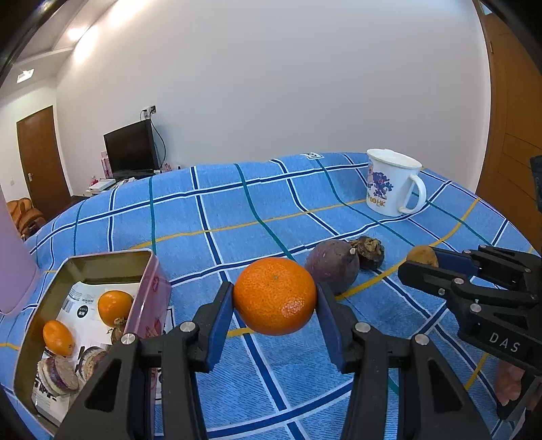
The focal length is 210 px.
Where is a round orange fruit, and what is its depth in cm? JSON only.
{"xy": [275, 290], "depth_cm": 10.0}
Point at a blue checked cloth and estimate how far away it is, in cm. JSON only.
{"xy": [207, 220], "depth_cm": 29.5}
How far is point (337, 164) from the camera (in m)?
0.38
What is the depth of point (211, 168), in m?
0.33
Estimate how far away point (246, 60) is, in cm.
96.5
